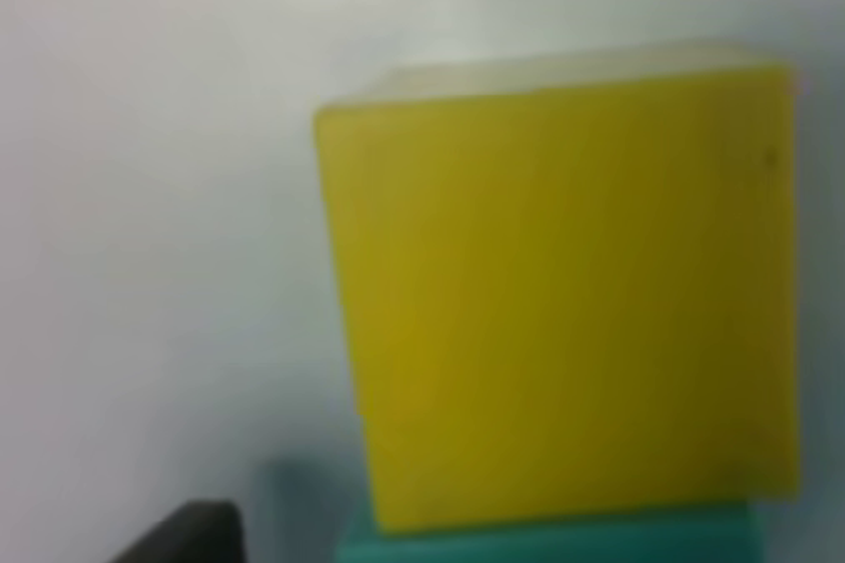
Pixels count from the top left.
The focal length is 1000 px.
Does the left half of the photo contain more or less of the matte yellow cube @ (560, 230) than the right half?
less
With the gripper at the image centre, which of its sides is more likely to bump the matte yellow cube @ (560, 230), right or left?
right
